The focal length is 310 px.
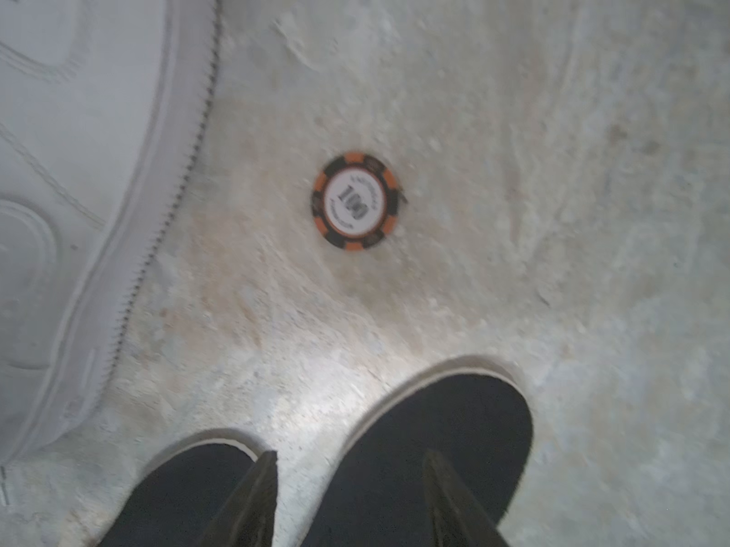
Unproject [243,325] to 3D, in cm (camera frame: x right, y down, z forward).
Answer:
(-6.4, 2.6, 15.7)

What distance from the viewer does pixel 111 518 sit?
18.5 centimetres

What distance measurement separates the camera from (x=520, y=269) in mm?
139

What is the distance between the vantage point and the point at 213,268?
0.155 metres

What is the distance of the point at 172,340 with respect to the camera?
16.4 cm

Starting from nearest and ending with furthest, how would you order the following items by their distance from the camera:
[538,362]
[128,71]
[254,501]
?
[254,501] < [128,71] < [538,362]

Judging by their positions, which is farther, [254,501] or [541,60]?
[541,60]

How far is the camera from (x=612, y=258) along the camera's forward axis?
0.442 ft

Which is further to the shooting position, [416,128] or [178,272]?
[178,272]

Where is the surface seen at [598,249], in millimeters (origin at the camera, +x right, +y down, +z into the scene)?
(97, -9, 135)

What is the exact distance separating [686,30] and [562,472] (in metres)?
0.174

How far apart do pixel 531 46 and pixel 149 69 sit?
0.486ft

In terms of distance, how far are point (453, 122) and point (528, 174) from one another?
0.037 m

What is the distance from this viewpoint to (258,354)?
159 millimetres

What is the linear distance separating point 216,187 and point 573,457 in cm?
21.0

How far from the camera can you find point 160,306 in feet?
0.531

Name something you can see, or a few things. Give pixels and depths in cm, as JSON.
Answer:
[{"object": "orange poker chip", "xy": [355, 199], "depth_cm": 14.3}]

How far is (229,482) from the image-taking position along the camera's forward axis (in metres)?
0.163
